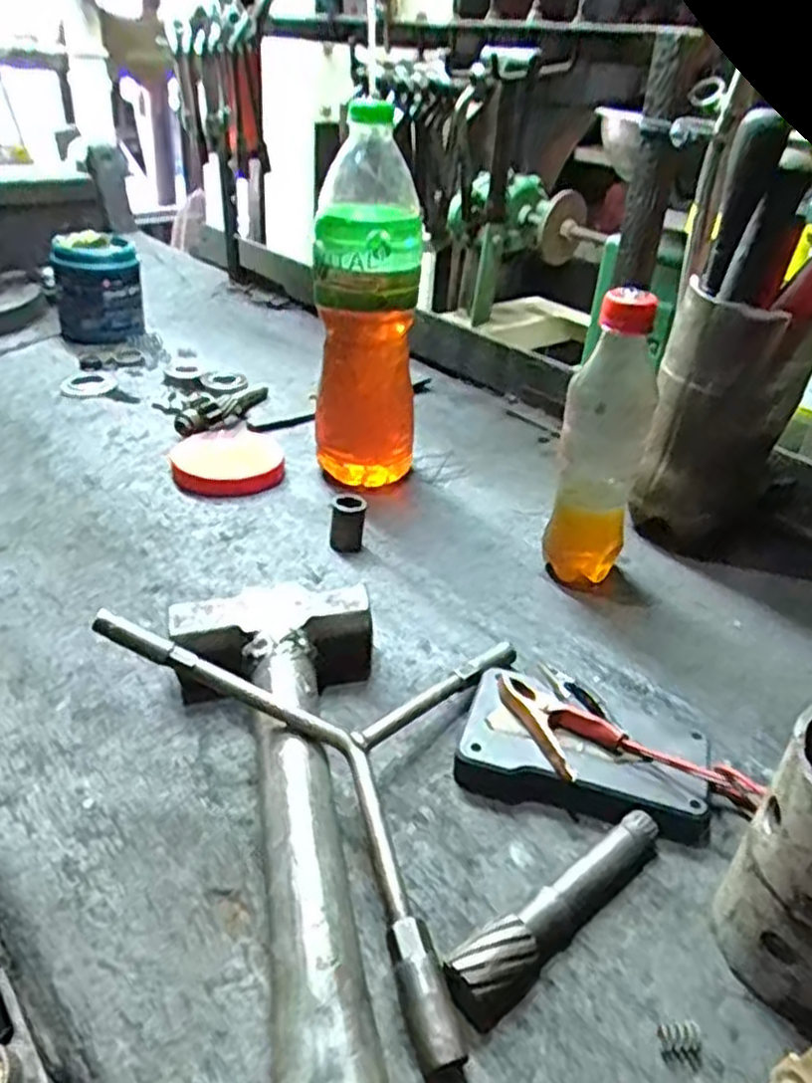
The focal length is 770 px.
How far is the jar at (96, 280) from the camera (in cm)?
85.3
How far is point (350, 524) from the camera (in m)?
0.526
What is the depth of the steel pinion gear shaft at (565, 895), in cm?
31.9
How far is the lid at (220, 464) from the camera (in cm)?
62.7
